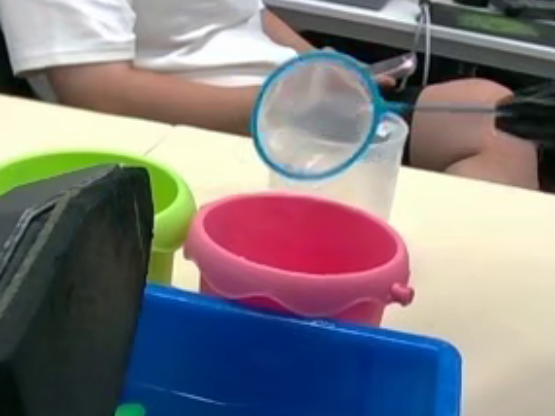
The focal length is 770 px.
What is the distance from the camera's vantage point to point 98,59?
34.81 inches

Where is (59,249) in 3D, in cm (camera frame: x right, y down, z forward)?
(-2.0, 0.4, 7.1)

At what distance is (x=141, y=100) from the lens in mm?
898

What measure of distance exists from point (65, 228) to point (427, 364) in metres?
0.283

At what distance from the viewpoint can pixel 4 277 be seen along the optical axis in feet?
0.219

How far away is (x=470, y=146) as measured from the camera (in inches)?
38.85

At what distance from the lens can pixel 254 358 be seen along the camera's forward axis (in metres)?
0.354

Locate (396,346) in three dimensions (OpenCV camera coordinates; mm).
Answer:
(52, 62, 337)

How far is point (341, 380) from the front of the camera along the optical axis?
34.7cm

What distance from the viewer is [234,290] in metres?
0.355

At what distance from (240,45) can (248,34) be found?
41 mm

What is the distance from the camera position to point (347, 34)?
4.174 ft

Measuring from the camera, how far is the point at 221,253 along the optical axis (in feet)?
1.189

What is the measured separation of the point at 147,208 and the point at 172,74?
2.894 feet

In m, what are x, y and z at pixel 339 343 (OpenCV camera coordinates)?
(0.028, 0.061, 0.342)
